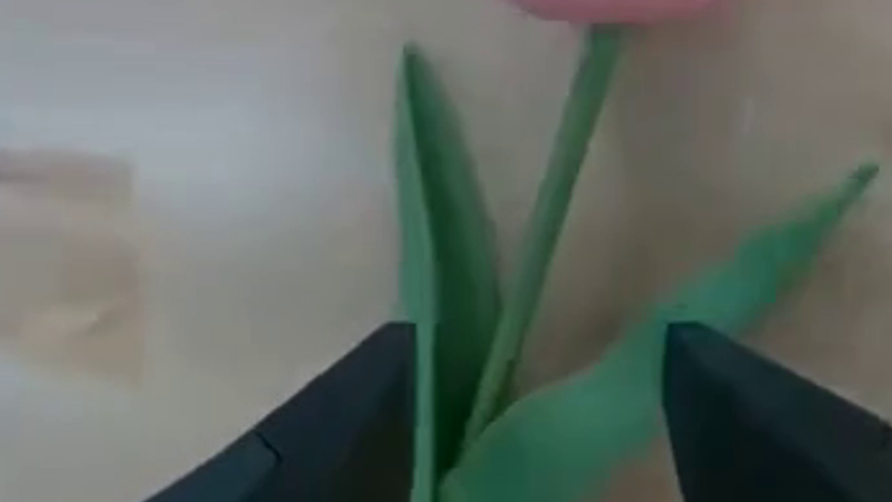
Determine whether the gripper is lined up with the tulip stem at pixel 603,45 to a tolerance of 20 millimeters.
No

Moving forward 13 millimeters along where it's aimed, does the hand stay short of the tulip stem at pixel 603,45?
Yes

